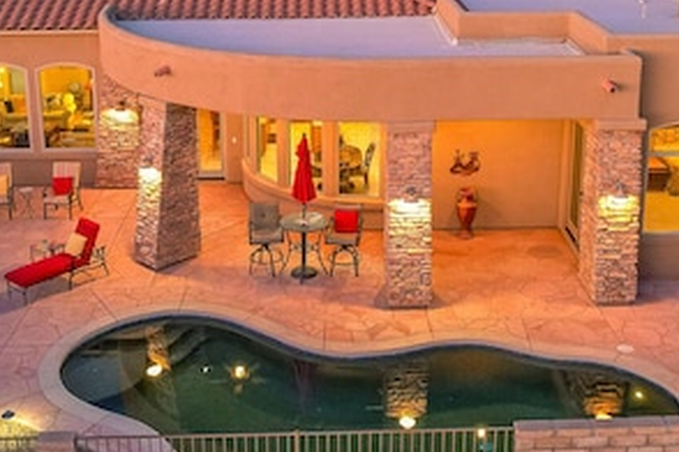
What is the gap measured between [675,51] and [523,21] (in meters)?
2.92

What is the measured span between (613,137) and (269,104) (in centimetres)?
498

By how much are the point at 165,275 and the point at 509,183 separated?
20.5ft

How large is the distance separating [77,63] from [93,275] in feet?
18.2

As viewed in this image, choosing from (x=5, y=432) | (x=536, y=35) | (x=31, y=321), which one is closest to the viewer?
(x=5, y=432)

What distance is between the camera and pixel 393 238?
15.3m

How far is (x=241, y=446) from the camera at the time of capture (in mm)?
12125

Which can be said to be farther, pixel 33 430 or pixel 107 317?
pixel 107 317

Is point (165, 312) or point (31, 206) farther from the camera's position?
point (31, 206)

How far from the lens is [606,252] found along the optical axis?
15512mm

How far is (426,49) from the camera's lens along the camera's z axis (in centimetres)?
1718

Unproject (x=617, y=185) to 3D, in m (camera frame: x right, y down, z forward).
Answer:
(4.02, -0.60, 15.23)

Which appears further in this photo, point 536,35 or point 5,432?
point 536,35

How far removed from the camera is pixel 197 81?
51.3 ft

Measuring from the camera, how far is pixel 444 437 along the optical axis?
40.0ft

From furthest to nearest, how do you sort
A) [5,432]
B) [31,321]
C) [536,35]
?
[536,35] > [31,321] > [5,432]

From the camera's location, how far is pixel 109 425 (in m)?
12.4

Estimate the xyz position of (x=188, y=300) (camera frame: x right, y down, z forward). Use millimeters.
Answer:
(-2272, 1112, 15680)

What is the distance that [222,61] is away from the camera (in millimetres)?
15260

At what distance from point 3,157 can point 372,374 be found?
10441 mm

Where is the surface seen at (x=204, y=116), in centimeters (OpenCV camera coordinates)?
(-276, -224, 2105)

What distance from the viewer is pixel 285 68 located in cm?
1489

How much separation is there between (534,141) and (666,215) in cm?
272
